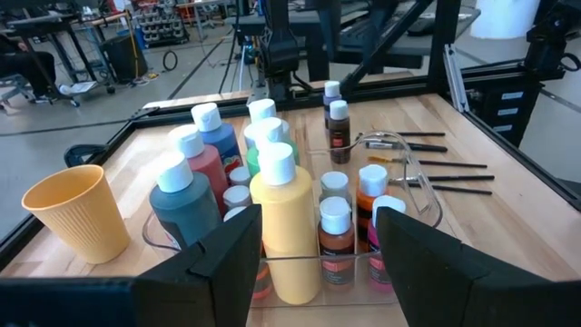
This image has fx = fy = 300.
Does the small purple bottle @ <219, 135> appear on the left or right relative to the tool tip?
left

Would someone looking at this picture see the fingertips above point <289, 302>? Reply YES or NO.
YES

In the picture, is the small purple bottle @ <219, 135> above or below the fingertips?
above

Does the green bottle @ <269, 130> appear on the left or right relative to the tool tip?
left

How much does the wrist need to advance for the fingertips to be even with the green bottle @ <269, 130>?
approximately 15.2 centimetres

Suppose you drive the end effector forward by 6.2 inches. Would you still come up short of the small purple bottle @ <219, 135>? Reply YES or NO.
YES

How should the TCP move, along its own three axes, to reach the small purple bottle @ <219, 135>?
left by 9.0 centimetres, down by 2.1 centimetres, forward by 20.9 centimetres

